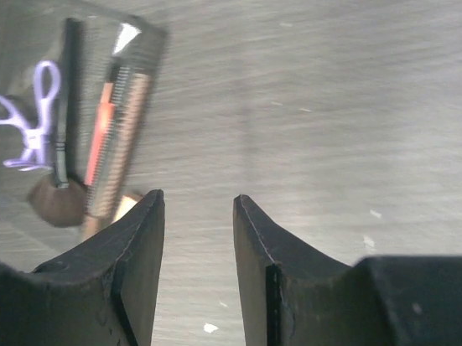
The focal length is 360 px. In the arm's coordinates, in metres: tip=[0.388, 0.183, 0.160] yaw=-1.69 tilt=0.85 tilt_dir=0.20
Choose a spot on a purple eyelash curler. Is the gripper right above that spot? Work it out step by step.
Purple eyelash curler: pixel (37, 133)
Spot straight below the gripper: (261, 168)
Error right in the image ≈ -0.196 m
Error up in the image ≈ 0.028 m
Image right, in the arm's axes = (cos(yaw), sin(yaw)) = (cos(-1.69), sin(-1.69)) = (-0.119, -0.993)
Image up, in the arm's axes = (-sin(yaw), cos(yaw)) = (0.993, -0.119)
Move = error right × image right + error up × image up = -0.196 × (-0.119, -0.993) + 0.028 × (0.993, -0.119) = (0.051, 0.191) m
New position = tip + move = (0.388, 0.183) + (0.051, 0.191) = (0.439, 0.374) m
Distance to move = √(0.051² + 0.191²) = 0.198 m
Lined up (within 0.02 m)? 0.198 ≥ 0.02, so no
